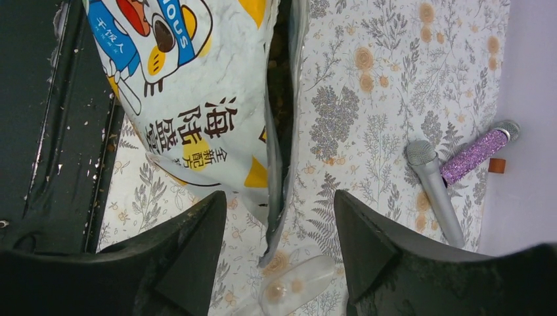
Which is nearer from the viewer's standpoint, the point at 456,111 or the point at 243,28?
the point at 243,28

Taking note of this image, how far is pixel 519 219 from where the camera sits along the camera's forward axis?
0.565 meters

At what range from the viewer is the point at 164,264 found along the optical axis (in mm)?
74

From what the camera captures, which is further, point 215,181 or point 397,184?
point 397,184

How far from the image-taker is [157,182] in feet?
1.200

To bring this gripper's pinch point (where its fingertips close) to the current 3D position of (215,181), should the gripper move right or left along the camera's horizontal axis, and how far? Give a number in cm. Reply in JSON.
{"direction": "left", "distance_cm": 4.4}

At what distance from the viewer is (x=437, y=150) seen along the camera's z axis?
555 millimetres

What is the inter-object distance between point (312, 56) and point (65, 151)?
1.177 feet

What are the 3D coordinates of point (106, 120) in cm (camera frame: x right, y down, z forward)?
(-21.3, -4.9, 34.2)

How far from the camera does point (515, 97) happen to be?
60.7 cm

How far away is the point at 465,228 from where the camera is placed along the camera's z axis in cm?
58.9

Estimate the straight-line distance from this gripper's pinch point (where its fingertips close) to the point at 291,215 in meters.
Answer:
0.297

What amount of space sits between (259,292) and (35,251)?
28.1cm

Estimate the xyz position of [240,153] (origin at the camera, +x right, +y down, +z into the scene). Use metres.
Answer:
(-0.024, -0.005, 0.171)

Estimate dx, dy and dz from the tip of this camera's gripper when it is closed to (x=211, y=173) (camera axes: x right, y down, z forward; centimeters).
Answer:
(-4.5, -1.0, 3.8)

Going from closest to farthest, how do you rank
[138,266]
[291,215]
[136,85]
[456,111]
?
[138,266] → [136,85] → [291,215] → [456,111]

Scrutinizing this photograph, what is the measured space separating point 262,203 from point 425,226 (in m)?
0.479

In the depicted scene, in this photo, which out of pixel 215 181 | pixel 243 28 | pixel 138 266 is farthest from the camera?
pixel 215 181

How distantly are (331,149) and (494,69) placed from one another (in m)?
0.456

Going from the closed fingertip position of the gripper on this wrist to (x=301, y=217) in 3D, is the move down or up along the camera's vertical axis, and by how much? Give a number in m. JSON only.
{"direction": "down", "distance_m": 0.069}

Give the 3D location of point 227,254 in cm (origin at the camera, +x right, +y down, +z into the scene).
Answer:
(-7.6, 13.1, 40.0)

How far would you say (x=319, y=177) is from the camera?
1.494 feet

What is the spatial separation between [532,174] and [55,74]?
2.638ft

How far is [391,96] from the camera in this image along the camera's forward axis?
1.669ft

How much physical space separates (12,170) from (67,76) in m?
0.120

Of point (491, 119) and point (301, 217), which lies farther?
point (491, 119)

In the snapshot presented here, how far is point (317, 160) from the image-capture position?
1.488ft
